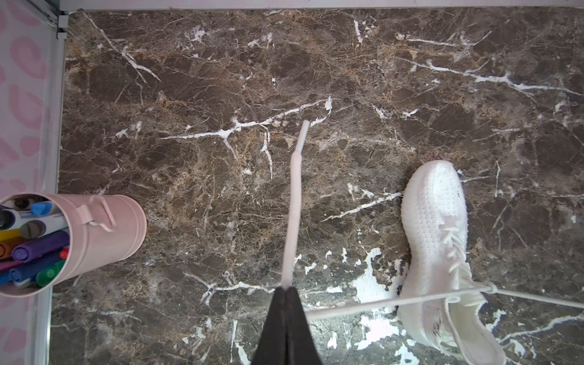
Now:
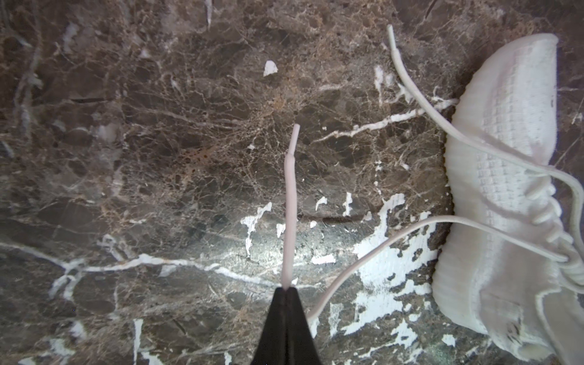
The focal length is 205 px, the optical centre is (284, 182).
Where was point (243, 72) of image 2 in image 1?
[285, 194]
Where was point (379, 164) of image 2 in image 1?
[359, 231]
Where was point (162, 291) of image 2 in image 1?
[248, 303]
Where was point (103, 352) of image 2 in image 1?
[217, 339]
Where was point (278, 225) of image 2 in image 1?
[306, 267]
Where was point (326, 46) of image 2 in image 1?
[321, 178]
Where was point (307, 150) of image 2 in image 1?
[317, 226]
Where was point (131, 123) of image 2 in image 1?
[240, 220]
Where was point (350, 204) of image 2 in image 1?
[346, 255]
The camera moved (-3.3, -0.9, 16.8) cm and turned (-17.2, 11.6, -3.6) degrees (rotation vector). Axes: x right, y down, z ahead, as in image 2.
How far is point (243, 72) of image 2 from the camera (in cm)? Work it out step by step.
Match in image 1: (285, 194)
Lens distortion: small, but non-square pixels can throw off triangulation
Depth by eye ≈ 13.8 cm
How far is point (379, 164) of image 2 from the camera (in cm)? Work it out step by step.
Match in image 1: (359, 231)
Lens distortion: small
Without the rotation = (359, 231) rotated by (17.2, -11.6, 3.6) degrees = (312, 171)
Disparity in x = 312 - 379 = -67 px
Pixels from centre = 312 - 284 = 28 px
Depth = (focal length * move right - pixels from centre * move ahead) / disparity = (205 * (-3.3) - 28 * 16.8) / (-67) = (-676.5 - 470.4) / (-67) = -1146.9 / (-67) = 17.1 cm
